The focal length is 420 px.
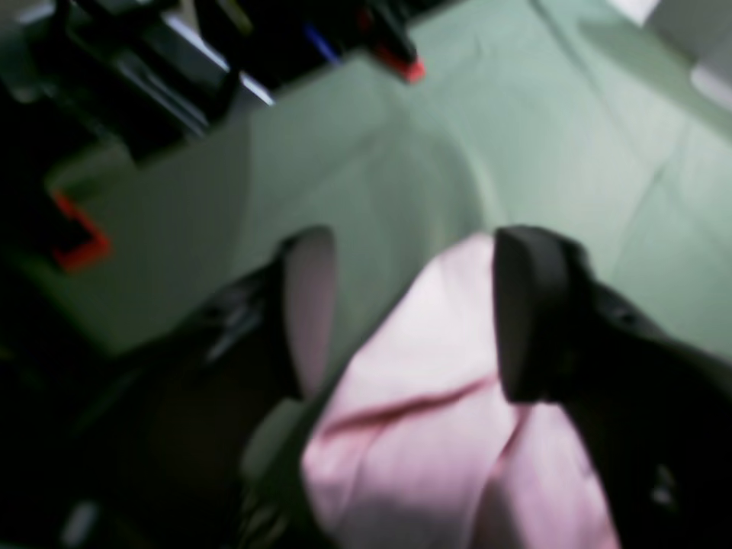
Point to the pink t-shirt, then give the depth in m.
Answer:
[418,427], 0.259 m

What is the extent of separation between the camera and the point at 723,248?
37.1 centimetres

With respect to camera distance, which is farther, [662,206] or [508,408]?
[662,206]

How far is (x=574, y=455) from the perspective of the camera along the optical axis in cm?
25.7

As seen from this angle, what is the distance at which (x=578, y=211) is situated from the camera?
1.216 feet

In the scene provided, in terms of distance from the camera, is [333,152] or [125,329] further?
[333,152]

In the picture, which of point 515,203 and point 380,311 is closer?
point 380,311

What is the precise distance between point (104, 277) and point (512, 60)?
0.469 meters

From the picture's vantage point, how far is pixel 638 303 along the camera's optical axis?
0.327m

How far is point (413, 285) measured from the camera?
1.026 ft

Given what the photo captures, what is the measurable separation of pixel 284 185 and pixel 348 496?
0.230 meters

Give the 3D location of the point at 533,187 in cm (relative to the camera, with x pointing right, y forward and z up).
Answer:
(16.0, 37.9, 8.3)

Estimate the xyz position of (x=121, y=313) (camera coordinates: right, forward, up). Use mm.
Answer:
(-151, 279, -25)

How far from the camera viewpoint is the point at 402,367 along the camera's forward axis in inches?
10.99

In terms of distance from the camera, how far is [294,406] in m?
0.261

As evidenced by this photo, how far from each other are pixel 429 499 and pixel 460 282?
0.153 metres

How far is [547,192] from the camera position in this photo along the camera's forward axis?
1.237 ft

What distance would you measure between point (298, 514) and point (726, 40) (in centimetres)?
77.1
